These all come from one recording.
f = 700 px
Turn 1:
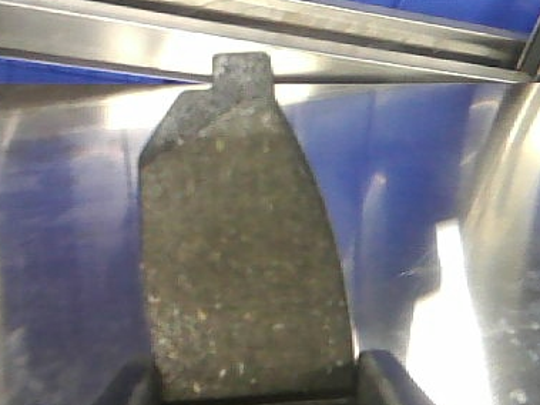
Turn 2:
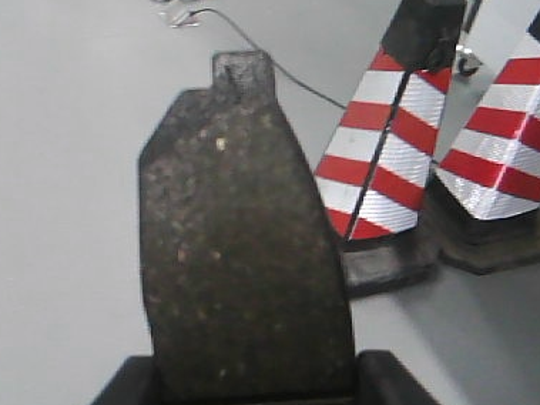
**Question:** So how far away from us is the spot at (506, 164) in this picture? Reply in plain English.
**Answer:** The image puts the spot at (506, 164) at a depth of 163.1 cm.

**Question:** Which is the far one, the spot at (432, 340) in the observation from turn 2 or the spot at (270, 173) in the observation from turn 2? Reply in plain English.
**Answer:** For the spot at (432, 340) in the observation from turn 2 versus the spot at (270, 173) in the observation from turn 2, the deeper object is the spot at (432, 340) in the observation from turn 2.

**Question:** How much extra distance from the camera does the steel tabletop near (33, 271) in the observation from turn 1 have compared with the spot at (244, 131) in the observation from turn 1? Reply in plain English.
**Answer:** Seen from the camera, the steel tabletop near (33, 271) in the observation from turn 1 lies further off than the spot at (244, 131) in the observation from turn 1 by about 31.6 cm.

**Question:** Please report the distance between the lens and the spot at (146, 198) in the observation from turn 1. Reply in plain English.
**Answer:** The spot at (146, 198) in the observation from turn 1 lies at roughly 11.7 cm from the camera.

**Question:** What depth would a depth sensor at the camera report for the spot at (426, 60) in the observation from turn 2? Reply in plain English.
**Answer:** Relative to the camera, the spot at (426, 60) in the observation from turn 2 sits at a depth of 135.0 cm.

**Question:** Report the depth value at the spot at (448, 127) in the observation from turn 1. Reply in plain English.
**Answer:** The camera sees the spot at (448, 127) in the observation from turn 1 at a depth of 66.0 cm.

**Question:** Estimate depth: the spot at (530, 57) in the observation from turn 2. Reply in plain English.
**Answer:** The estimated depth of the spot at (530, 57) in the observation from turn 2 from the camera is 155.1 cm.

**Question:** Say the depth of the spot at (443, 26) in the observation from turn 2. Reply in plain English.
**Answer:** The spot at (443, 26) in the observation from turn 2 appears at a camera distance of 132.3 cm.

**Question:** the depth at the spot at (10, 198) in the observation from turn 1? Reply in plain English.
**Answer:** The camera's distance to the spot at (10, 198) in the observation from turn 1 comes out to 48.3 cm.

